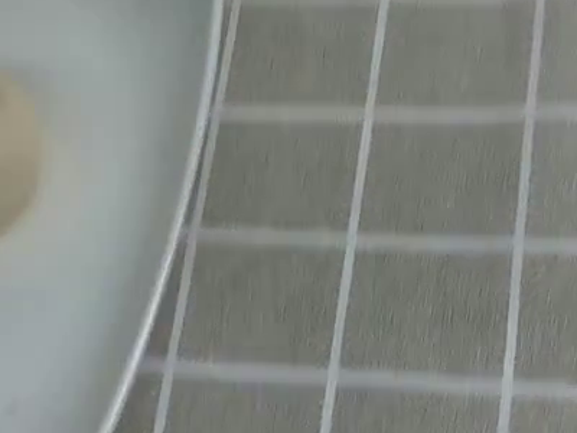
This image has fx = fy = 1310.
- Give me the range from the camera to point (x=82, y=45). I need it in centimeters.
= 42.7
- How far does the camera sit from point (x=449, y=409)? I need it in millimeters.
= 357
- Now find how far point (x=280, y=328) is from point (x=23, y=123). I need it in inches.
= 3.8
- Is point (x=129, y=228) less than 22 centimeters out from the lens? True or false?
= False.
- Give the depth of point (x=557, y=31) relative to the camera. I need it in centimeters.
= 39.7
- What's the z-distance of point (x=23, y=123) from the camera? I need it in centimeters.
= 38.8
